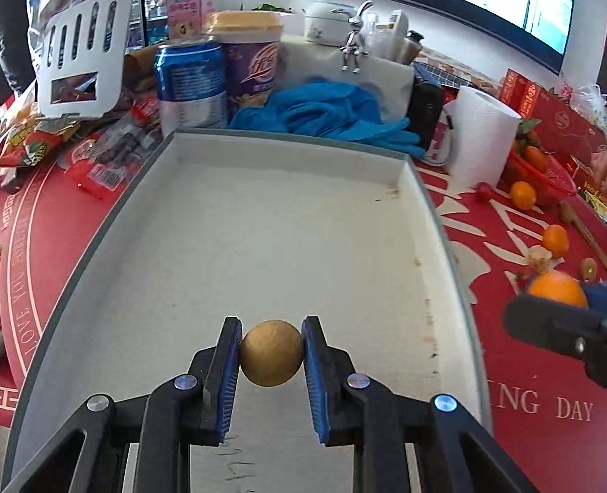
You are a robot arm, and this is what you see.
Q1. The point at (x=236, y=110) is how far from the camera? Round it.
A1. Its depth is about 11 inches.

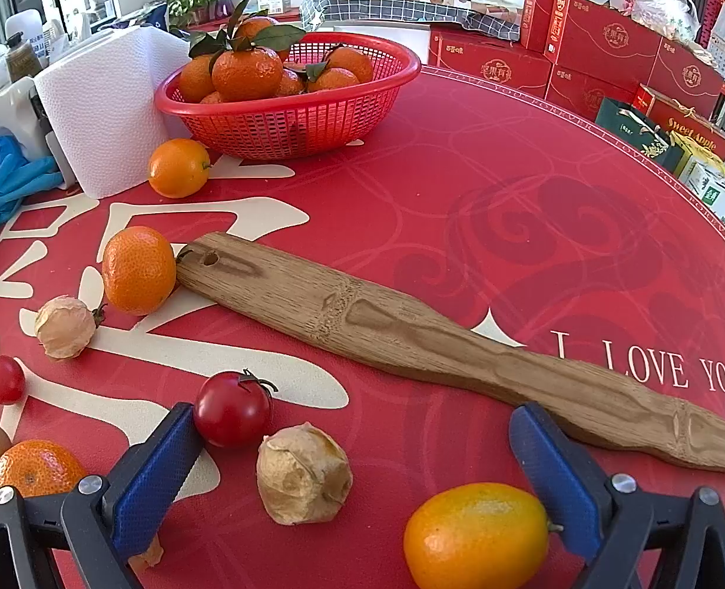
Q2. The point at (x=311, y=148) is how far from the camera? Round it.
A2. Its depth is about 7 inches.

